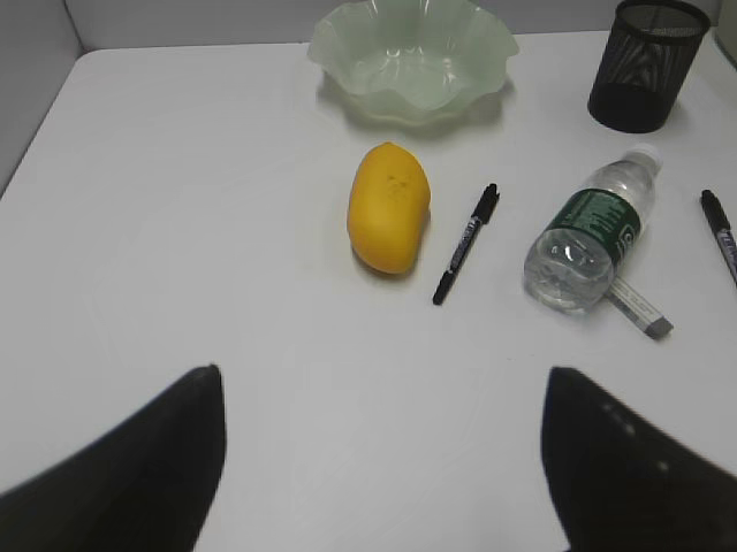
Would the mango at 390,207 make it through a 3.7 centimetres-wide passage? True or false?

False

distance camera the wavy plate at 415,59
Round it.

66 centimetres

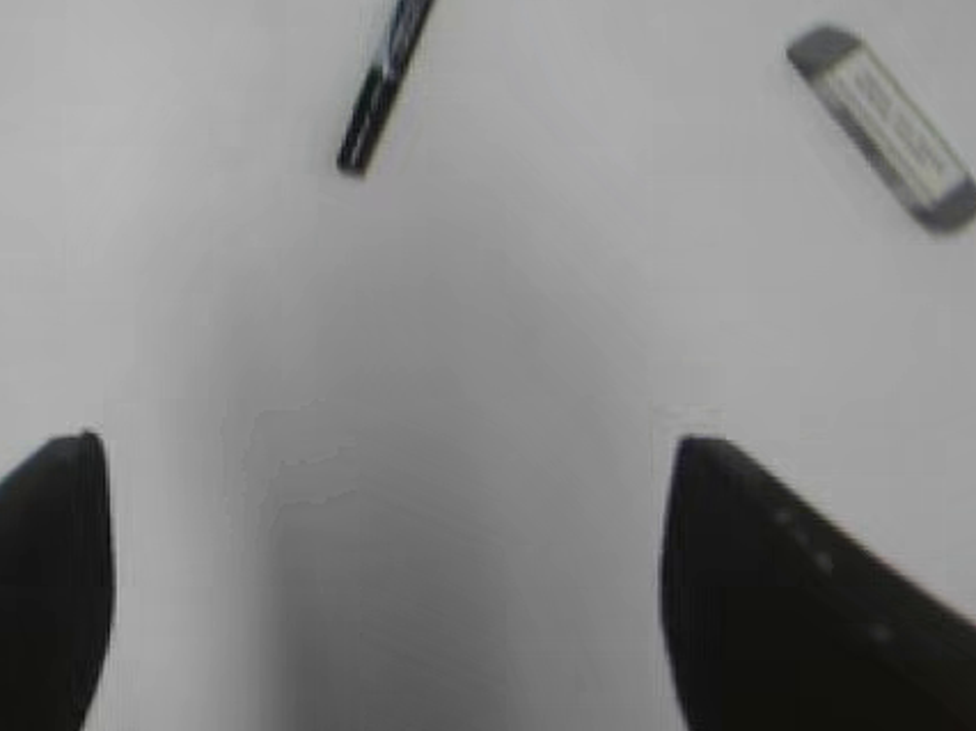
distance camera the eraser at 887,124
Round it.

30 centimetres

